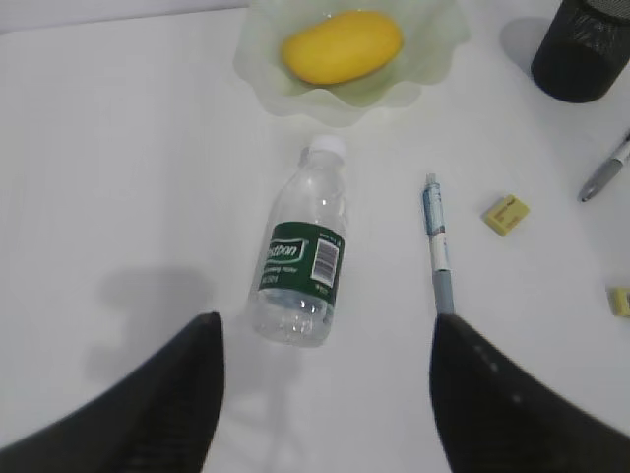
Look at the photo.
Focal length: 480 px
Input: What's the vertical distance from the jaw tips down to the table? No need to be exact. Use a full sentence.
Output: The fingertips are 25 centimetres off the table.
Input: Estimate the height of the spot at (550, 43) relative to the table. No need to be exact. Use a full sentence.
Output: The spot at (550, 43) is 4 centimetres above the table.
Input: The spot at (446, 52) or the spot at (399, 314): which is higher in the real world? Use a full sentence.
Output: Of the spot at (446, 52) and the spot at (399, 314), the spot at (446, 52) is higher.
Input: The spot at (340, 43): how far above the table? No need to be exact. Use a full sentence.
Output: The spot at (340, 43) is 5 centimetres above the table.
